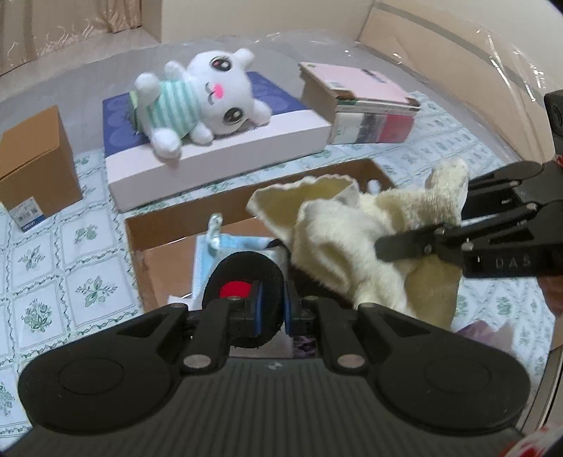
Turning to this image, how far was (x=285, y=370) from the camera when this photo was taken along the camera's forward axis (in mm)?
57

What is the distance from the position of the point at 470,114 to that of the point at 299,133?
111.1cm

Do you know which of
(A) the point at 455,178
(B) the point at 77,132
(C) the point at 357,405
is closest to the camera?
(C) the point at 357,405

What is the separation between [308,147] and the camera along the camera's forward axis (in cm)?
42.6

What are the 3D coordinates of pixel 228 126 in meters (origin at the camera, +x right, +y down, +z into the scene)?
(-0.062, -0.129, 0.333)

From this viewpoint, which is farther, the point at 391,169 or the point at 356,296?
the point at 391,169

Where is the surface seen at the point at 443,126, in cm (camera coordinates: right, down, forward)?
(56.8, -32.1, 70.4)

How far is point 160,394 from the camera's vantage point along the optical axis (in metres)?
0.045

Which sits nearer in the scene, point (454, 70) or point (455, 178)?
point (455, 178)

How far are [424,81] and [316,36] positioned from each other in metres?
0.626

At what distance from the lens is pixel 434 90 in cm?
102.3

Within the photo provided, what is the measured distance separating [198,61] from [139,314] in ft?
1.030

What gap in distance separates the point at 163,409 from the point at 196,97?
323 mm

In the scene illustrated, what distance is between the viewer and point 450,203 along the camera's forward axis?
0.133m

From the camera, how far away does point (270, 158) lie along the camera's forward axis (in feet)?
1.304

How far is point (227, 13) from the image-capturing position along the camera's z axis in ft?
2.887

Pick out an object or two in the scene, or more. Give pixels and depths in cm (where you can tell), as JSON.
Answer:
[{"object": "towel", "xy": [352, 239], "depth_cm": 15.1}, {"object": "striped green shirt", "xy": [175, 108], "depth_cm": 28.3}, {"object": "closed brown carton", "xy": [35, 165]}, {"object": "open cardboard box", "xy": [141, 232], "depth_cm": 25.6}, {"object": "patterned tablecloth", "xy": [70, 274], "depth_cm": 24.4}]

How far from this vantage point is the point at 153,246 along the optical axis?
28.3cm
